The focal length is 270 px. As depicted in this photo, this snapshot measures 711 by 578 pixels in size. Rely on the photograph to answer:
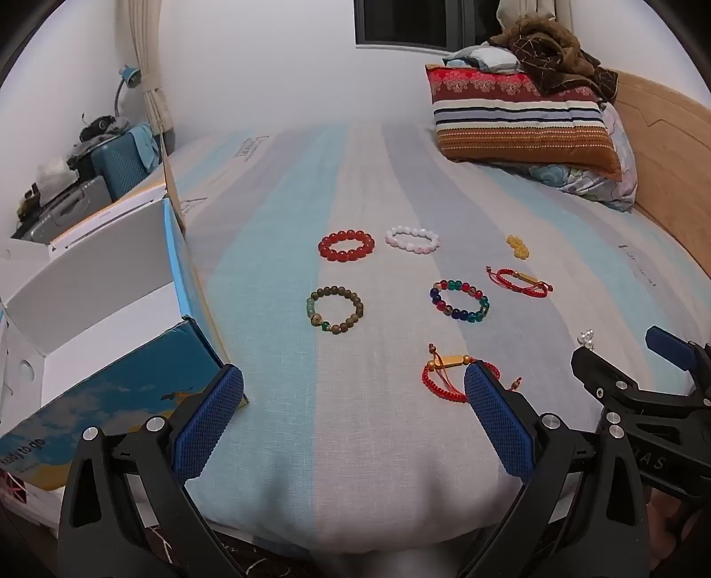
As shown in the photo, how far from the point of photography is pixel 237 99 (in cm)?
97.2

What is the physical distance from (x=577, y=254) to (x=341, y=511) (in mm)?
517

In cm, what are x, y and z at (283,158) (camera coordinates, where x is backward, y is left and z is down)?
(-79.9, 23.0, -43.7)

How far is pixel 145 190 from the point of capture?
0.41m

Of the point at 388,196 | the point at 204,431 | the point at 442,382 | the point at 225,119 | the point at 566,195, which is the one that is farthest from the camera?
the point at 225,119

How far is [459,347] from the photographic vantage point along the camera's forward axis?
251mm

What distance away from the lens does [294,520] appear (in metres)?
0.14

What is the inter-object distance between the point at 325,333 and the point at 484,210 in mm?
420

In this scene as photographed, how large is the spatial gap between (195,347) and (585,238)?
0.66 metres

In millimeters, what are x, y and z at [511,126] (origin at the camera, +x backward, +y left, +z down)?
(-639, -501, -525)

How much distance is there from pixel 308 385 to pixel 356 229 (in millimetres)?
264

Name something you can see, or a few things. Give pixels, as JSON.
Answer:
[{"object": "open cardboard box", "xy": [102, 285]}]

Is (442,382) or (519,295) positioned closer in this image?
(442,382)

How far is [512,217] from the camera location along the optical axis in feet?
1.53

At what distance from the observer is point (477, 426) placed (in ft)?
0.62

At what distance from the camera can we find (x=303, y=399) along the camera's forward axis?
0.21 m

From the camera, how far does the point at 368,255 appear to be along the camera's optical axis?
364mm

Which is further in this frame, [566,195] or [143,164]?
[143,164]
